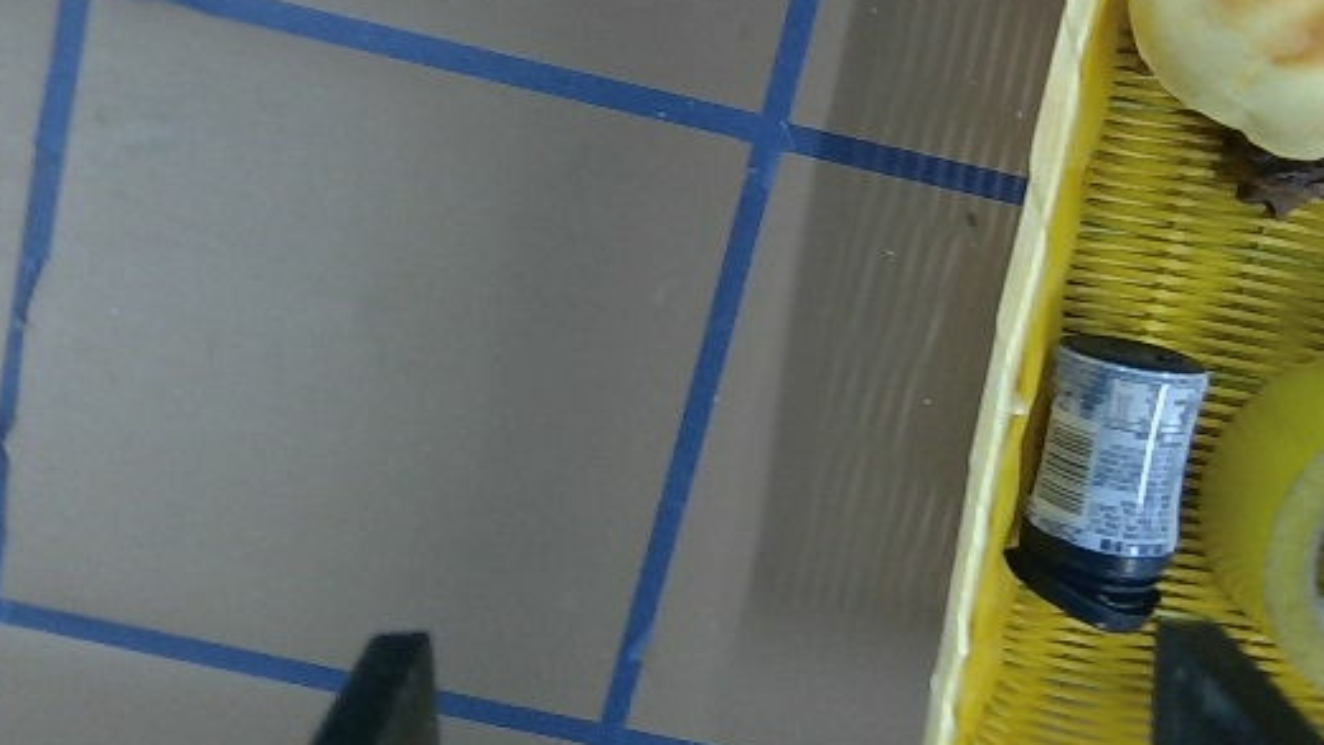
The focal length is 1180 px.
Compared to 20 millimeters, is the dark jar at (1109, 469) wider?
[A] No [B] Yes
[B]
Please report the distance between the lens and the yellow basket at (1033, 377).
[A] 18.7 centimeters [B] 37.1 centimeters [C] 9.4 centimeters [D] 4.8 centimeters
[B]
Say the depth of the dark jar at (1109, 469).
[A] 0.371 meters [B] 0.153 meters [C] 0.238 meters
[A]
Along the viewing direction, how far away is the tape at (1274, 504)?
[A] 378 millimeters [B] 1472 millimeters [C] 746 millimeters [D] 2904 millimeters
[A]
